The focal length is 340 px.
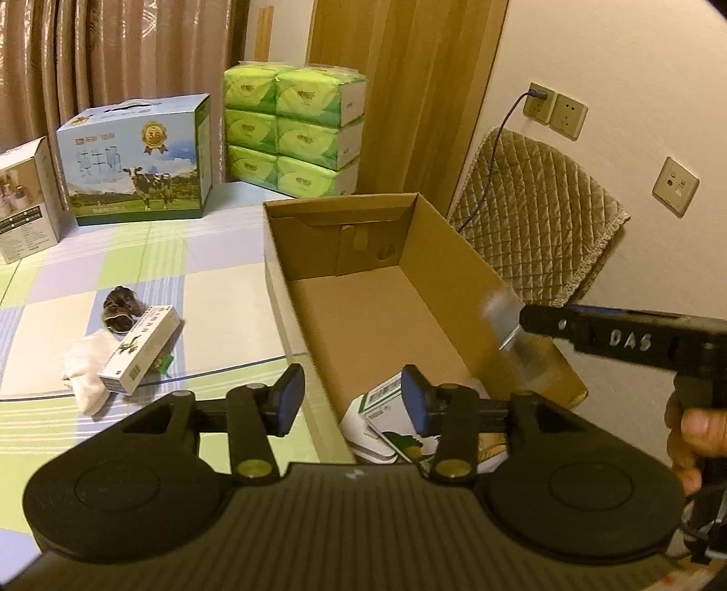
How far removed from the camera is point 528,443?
0.064 meters

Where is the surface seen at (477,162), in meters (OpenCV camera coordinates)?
(0.310, -0.321, 0.781)

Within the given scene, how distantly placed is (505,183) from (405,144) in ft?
0.862

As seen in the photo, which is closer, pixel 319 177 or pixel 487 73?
pixel 319 177

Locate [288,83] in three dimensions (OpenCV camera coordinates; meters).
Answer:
(-0.111, -0.341, 0.480)

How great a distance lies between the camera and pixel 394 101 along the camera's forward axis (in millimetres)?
684

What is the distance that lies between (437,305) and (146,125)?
0.517m

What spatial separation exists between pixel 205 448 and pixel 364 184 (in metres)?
0.685

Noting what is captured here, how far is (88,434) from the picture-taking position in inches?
9.94

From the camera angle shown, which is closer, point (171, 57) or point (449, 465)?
point (449, 465)

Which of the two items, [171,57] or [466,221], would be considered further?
[171,57]

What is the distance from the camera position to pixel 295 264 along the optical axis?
449 mm

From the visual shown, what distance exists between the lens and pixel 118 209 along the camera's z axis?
487mm

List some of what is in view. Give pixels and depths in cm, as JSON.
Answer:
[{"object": "milk carton case", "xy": [136, 164], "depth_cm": 44.6}, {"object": "white cloth", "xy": [87, 364], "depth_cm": 26.9}, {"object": "open cardboard box", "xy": [318, 291], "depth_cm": 46.0}, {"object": "small white box", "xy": [140, 349], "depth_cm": 29.6}]

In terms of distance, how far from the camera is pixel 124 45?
0.807 m

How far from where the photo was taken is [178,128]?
430 mm

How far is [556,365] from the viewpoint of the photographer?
0.266m

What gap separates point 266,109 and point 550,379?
590 mm
